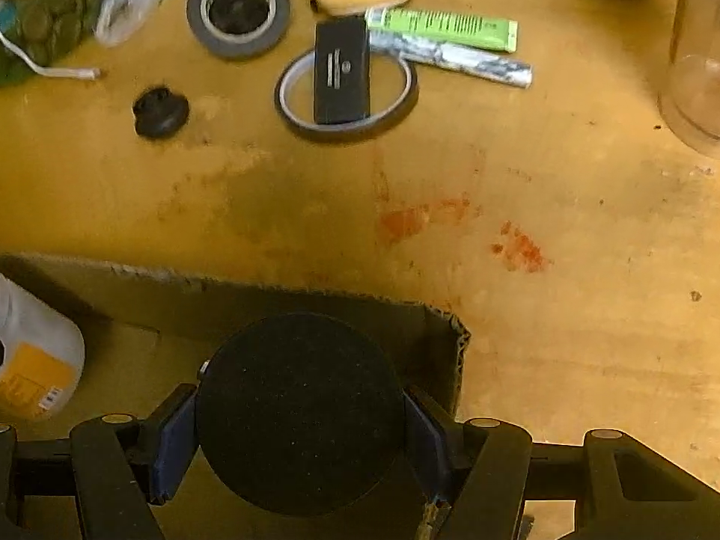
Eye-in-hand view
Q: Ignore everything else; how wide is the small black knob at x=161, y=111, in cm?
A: About 3.8 centimetres, judging by the image.
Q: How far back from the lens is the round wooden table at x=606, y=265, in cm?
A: Somewhere near 24.7 centimetres.
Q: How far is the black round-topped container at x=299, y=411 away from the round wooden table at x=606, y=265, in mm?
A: They're about 196 millimetres apart.
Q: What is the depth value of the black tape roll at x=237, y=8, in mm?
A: About 374 millimetres from the camera.
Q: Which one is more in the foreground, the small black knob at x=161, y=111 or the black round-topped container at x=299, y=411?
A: That's the black round-topped container.
